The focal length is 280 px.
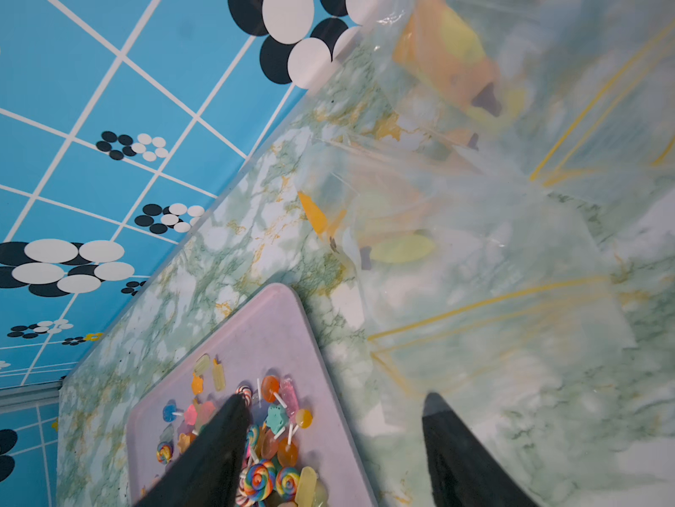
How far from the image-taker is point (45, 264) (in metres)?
0.419

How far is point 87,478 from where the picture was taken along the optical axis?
19.05 inches

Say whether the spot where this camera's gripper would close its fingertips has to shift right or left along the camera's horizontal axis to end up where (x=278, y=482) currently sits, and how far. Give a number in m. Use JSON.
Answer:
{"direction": "left", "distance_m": 0.048}

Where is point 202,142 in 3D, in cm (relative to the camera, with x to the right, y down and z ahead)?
(-18.3, -14.1, 37.2)

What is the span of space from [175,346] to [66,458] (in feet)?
1.398

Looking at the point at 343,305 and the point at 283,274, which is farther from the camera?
the point at 283,274

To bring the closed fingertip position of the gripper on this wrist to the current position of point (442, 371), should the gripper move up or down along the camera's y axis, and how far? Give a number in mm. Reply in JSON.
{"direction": "down", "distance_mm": 30}

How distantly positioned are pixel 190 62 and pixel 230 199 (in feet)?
0.490

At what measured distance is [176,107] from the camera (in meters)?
0.327

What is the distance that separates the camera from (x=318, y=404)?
25.3cm

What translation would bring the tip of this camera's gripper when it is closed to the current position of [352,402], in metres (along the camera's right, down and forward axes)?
(0.016, 0.067, 0.143)

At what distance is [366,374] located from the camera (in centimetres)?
23.7

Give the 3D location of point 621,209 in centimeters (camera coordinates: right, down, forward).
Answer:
(16.5, -2.4, 17.1)

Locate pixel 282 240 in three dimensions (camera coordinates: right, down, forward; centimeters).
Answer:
(-6.2, -1.4, 31.2)

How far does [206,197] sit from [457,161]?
36.8 cm

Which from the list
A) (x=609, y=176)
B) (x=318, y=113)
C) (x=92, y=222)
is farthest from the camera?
(x=92, y=222)

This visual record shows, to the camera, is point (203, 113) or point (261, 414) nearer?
point (261, 414)

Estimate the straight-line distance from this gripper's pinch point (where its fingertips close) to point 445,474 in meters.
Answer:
0.037

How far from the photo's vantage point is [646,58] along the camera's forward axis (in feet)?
0.572

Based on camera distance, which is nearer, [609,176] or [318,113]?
[609,176]

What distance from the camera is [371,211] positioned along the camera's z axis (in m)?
0.258

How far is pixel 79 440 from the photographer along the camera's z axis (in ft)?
1.713

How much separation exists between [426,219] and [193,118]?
30.7 centimetres

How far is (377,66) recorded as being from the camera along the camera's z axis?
28.0 cm

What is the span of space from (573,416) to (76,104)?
486mm

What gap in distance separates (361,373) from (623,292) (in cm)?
17.5

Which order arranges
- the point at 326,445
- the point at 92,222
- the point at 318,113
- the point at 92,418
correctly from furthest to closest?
the point at 92,418 → the point at 92,222 → the point at 318,113 → the point at 326,445
